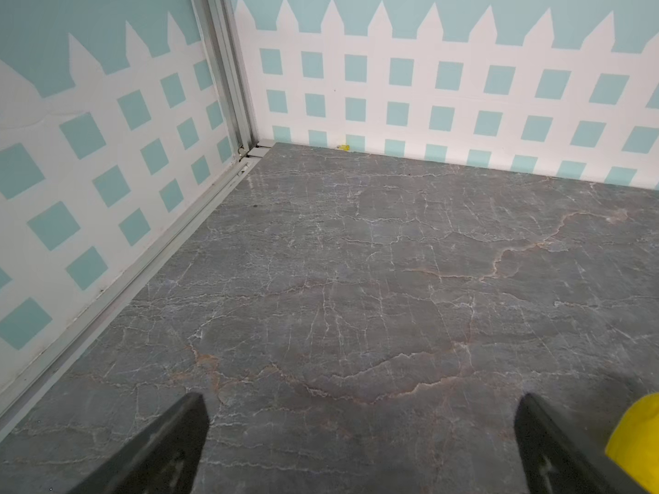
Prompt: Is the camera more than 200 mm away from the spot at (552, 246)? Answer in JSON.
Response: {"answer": true}

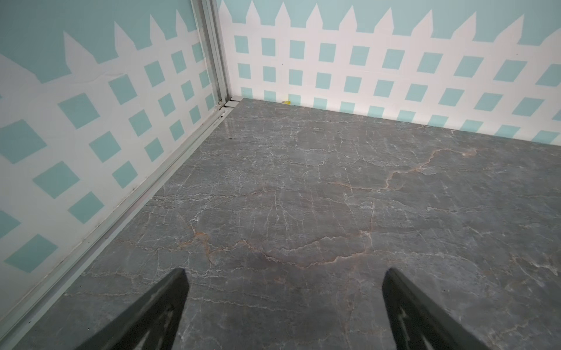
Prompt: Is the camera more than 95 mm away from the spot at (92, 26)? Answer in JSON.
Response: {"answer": true}

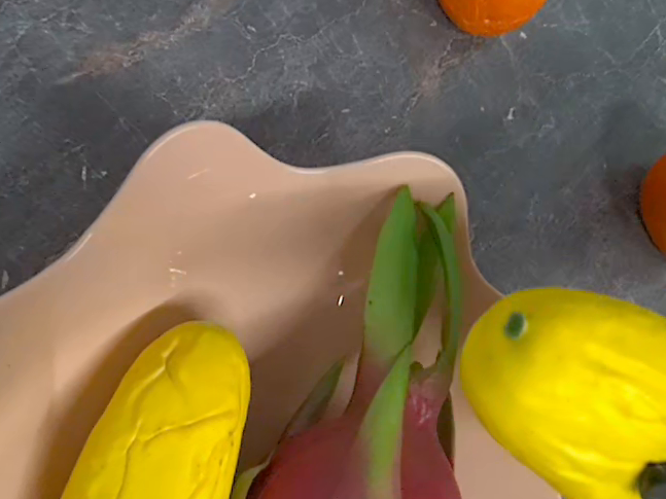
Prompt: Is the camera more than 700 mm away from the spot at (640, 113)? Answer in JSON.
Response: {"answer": false}

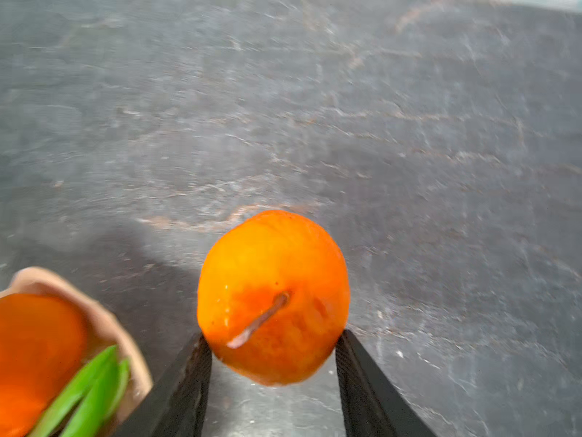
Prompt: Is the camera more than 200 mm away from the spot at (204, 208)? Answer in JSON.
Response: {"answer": true}

